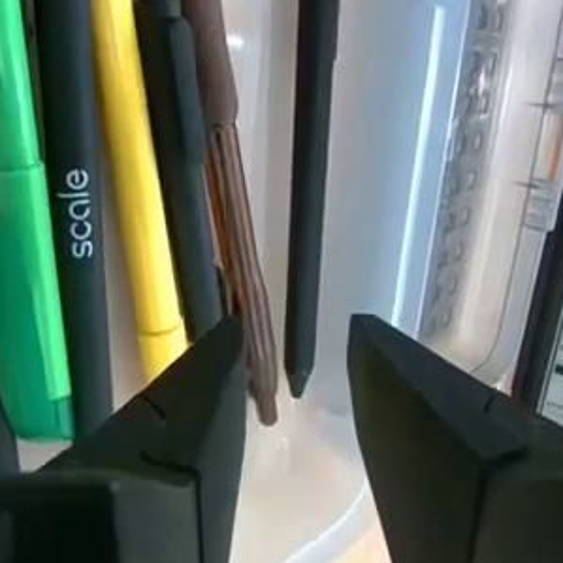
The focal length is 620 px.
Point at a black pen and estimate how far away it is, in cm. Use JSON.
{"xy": [166, 36], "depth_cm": 12.4}
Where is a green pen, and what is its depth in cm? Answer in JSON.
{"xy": [23, 287], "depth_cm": 11.2}
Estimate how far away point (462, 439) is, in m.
0.065
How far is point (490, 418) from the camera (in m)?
0.069
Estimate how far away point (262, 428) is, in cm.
19.4
